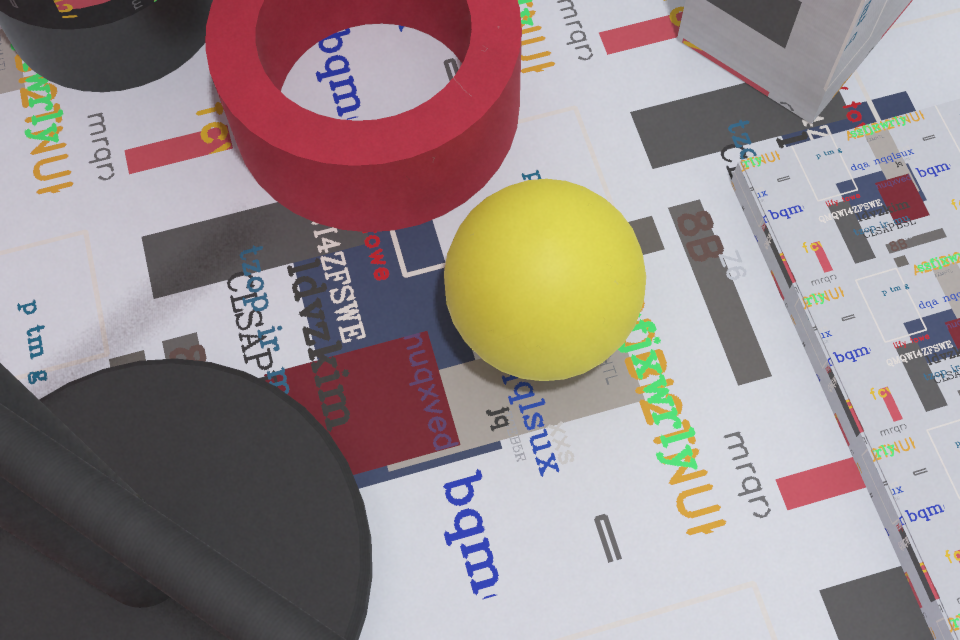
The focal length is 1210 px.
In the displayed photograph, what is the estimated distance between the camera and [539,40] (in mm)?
481

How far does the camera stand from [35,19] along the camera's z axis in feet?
1.42

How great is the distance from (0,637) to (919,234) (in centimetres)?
33.4

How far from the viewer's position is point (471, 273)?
38.0 cm

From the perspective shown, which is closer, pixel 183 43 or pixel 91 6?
pixel 91 6

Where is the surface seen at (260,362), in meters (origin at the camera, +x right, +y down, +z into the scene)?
(-0.077, 0.015, 0.428)

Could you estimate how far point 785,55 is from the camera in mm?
442

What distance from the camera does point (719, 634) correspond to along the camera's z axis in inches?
15.31

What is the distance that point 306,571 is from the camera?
385 millimetres

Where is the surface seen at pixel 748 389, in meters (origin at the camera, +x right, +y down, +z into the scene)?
(0.093, 0.024, 0.422)

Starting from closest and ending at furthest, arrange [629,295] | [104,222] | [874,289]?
[629,295]
[874,289]
[104,222]

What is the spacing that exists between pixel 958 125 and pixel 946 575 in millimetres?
167

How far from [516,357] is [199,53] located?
19.6 centimetres

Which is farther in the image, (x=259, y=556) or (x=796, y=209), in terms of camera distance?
(x=796, y=209)

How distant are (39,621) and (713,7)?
0.32 meters

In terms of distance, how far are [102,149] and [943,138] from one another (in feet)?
1.03

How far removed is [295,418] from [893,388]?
0.20 meters

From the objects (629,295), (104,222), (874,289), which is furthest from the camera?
(104,222)

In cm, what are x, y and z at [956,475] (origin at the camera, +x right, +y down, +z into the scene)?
(15.4, 5.0, 39.2)

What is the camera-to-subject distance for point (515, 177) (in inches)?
17.96

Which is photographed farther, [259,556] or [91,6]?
[91,6]

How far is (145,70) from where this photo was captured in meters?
0.47

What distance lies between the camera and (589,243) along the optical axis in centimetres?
37.3
